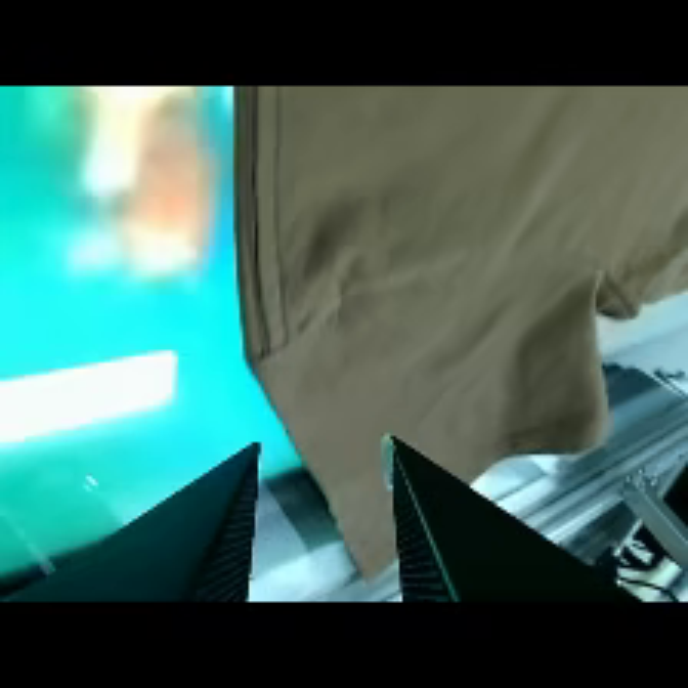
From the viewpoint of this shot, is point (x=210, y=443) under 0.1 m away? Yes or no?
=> no
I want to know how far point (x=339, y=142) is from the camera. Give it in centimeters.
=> About 17.7 cm.
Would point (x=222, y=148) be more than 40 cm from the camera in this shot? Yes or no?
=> no
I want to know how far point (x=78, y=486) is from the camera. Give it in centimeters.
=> It's 20.7 cm away.
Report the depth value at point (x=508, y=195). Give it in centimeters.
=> The depth is 24.0 cm.
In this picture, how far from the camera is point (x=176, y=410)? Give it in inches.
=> Maybe 8.4 in.
